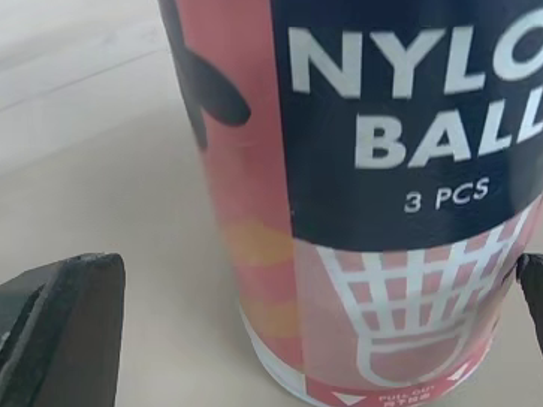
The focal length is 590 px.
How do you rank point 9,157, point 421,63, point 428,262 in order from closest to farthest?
1. point 421,63
2. point 428,262
3. point 9,157

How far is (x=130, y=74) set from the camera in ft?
0.636

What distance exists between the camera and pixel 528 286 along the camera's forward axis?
0.097 metres

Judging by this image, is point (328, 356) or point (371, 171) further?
point (328, 356)

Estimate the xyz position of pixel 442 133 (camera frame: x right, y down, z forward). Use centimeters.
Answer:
(1.8, -0.7, 6.3)

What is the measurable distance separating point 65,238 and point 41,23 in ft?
0.366

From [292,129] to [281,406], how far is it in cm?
6.9

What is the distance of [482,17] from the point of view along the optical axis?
55 millimetres

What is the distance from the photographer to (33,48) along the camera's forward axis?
21.2 centimetres

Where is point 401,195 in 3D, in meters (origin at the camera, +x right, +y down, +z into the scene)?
(0.015, -0.001, 0.068)

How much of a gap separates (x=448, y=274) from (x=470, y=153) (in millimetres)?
21

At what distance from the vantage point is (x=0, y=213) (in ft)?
0.523

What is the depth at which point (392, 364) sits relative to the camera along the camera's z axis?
96 millimetres

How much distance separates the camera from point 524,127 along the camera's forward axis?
0.215 ft

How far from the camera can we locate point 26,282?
0.076 meters

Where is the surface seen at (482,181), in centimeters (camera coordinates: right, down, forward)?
(2.5, -0.3, 6.9)

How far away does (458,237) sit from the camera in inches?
2.97

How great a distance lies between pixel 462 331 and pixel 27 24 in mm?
200

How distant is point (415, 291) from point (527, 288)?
2.9 cm

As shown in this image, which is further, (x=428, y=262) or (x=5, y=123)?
(x=5, y=123)

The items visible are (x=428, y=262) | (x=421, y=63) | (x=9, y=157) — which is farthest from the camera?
(x=9, y=157)

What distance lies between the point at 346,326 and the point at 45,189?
0.109 meters
